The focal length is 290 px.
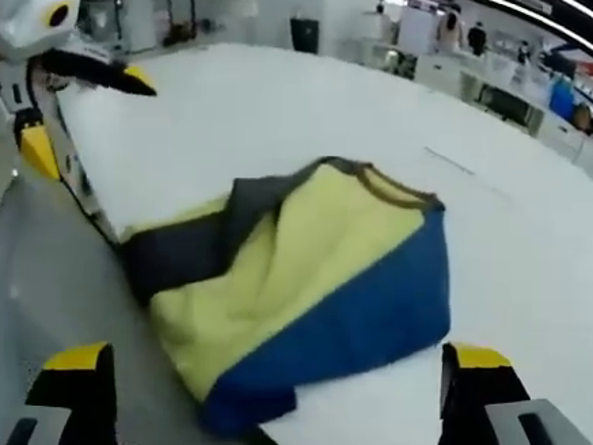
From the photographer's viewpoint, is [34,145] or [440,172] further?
[440,172]

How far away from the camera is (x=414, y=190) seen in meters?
0.436

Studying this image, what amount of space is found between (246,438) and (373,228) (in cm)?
28.0

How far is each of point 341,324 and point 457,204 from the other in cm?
31.7

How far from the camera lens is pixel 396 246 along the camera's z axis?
0.338 metres

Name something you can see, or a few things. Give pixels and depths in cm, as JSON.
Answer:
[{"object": "garment", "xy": [296, 276], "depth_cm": 29.0}]

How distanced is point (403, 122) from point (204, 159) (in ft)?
1.620

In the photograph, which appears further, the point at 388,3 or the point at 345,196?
the point at 388,3

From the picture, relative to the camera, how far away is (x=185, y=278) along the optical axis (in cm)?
28.5

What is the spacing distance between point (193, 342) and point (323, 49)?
298.3 cm

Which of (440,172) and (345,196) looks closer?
(345,196)

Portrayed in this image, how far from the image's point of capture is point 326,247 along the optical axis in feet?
1.064

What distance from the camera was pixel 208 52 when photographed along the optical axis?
4.616 ft

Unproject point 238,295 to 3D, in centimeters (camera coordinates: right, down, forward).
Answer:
(-5.8, 7.3, 28.0)

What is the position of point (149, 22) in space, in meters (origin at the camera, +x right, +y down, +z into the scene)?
(-3.581, -5.075, 5.246)

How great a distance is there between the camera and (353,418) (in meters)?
0.199

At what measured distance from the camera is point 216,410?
0.598 feet

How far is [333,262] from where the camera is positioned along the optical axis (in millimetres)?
299
